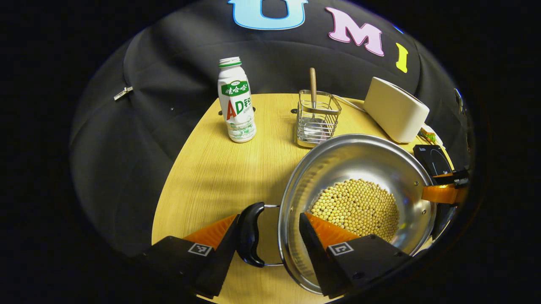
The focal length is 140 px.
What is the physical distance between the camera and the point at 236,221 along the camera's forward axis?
121 mm

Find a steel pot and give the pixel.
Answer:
[338, 169]

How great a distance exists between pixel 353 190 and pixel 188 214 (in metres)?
0.273

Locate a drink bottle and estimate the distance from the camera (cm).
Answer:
[235, 101], 20.6 cm

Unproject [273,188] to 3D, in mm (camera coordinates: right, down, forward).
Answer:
(6, 59, 208)

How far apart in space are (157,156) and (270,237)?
2.001ft

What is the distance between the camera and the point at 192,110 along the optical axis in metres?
0.516

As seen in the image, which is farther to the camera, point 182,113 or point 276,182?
point 182,113

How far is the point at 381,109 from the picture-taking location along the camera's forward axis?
0.300m

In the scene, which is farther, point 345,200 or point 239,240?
point 345,200

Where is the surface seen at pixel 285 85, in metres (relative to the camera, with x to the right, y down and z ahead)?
(0.069, -0.344, 0.510)

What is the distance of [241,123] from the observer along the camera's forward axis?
0.790 ft

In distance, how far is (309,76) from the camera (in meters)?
0.474

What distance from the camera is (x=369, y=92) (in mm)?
336

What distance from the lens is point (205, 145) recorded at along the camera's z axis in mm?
277

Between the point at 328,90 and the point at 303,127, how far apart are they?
1.497 ft

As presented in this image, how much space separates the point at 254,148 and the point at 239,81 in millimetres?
150

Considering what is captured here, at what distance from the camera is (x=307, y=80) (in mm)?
492

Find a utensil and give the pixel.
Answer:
[316,118]

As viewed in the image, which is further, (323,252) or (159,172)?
(159,172)
